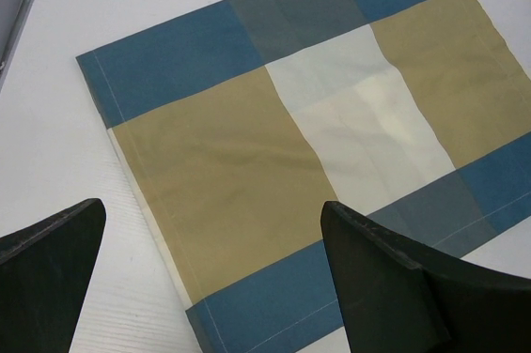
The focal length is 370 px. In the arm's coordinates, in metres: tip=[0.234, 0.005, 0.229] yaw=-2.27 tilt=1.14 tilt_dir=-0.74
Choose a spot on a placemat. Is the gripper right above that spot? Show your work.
Placemat: pixel (305, 141)
Where the gripper would land: (203, 238)
Offset right in the image ≈ 0.105 m
Offset up in the image ≈ 0.100 m
Image right, in the arm's axes = (cos(yaw), sin(yaw)) = (cos(-2.27), sin(-2.27)) = (-0.644, -0.765)
Image up, in the arm's axes = (-sin(yaw), cos(yaw)) = (0.765, -0.644)
Move = offset right × image right + offset up × image up = 0.105 × (-0.644, -0.765) + 0.100 × (0.765, -0.644) = (0.009, -0.145) m
Target = tip + move = (0.234, 0.005) + (0.009, -0.145) = (0.243, -0.140) m
Distance to move = √(0.009² + (-0.145)²) = 0.145 m
Lined up (within 0.02 m)? 0.145 ≥ 0.02, so no
